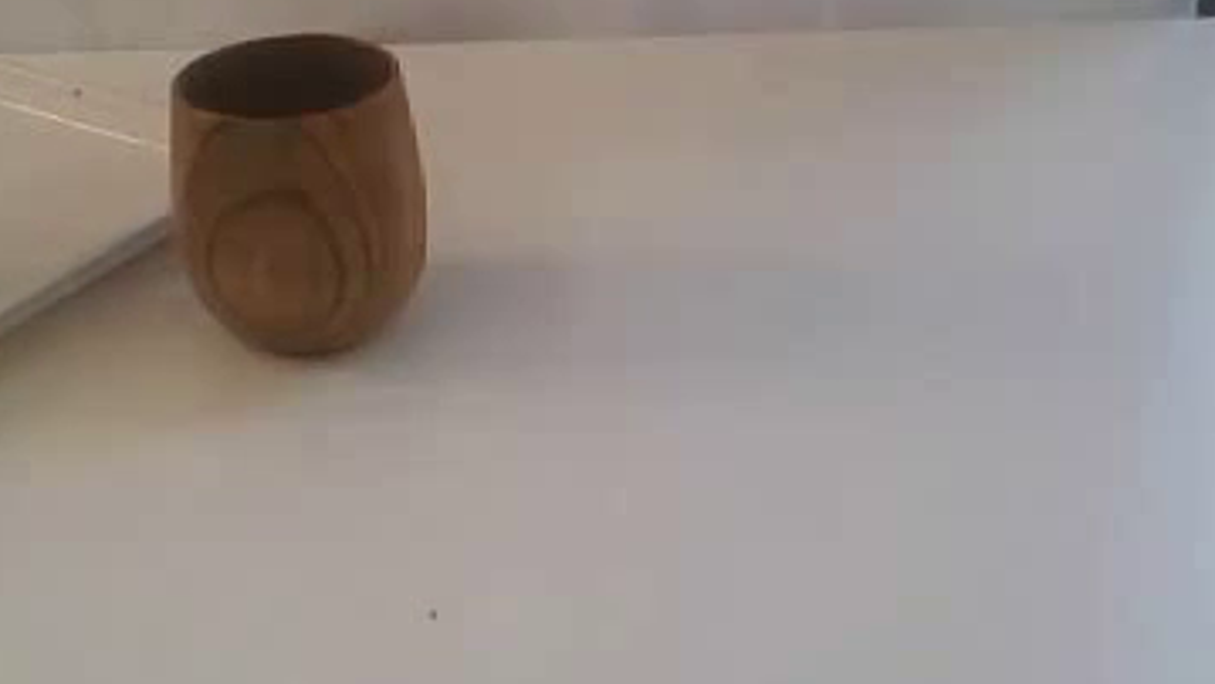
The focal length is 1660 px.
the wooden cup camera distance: 17 in
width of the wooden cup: 3 in
